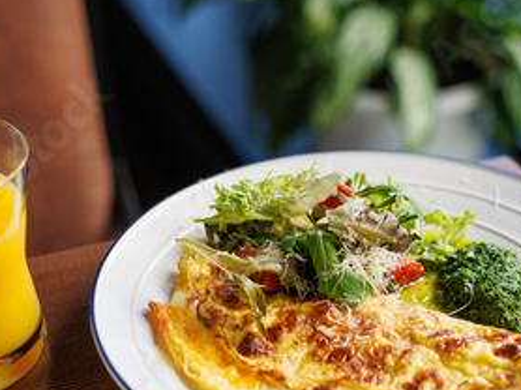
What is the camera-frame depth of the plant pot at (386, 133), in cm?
118.6
